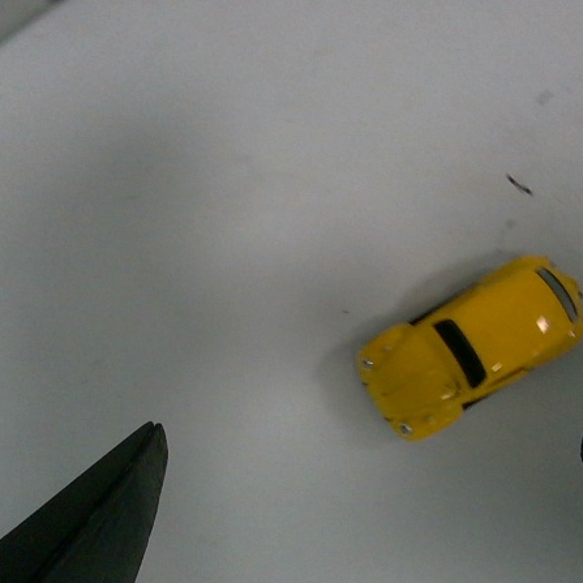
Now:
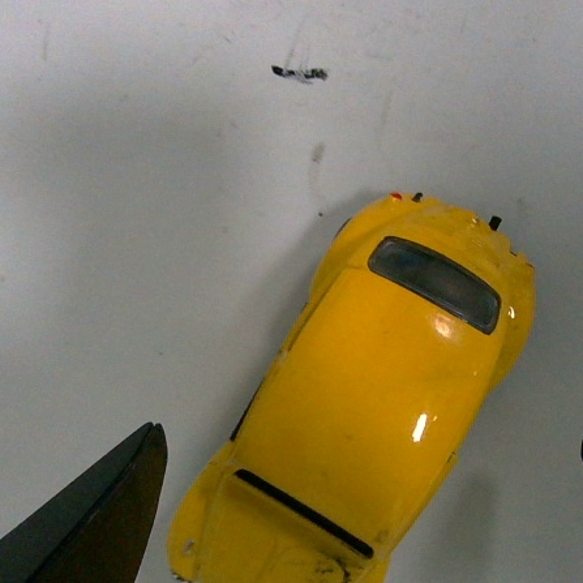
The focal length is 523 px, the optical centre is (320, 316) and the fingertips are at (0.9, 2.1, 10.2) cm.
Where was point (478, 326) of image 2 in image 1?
[569, 317]
